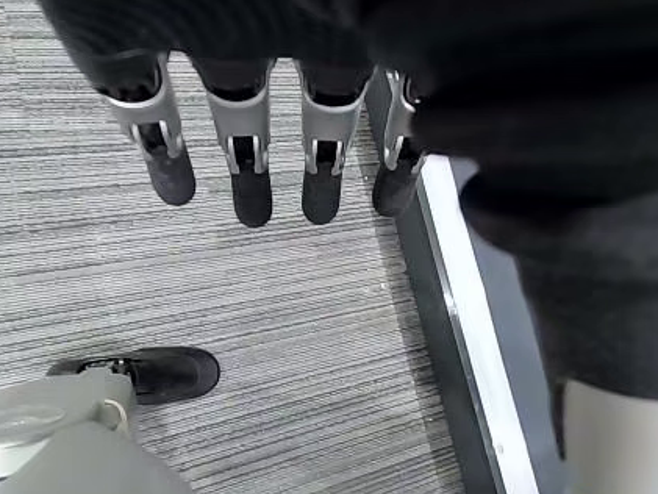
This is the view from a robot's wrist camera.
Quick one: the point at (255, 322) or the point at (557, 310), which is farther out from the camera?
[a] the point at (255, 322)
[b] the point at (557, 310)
a
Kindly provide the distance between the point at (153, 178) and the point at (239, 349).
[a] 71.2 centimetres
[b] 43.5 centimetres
b
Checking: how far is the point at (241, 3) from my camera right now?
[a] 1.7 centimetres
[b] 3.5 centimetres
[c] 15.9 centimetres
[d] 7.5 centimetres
d
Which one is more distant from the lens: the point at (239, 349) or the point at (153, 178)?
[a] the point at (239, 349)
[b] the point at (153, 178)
a
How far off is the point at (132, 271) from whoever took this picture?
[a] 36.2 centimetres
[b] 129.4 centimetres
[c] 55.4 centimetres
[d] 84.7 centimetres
c
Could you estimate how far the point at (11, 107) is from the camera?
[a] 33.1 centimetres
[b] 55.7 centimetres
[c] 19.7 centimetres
b
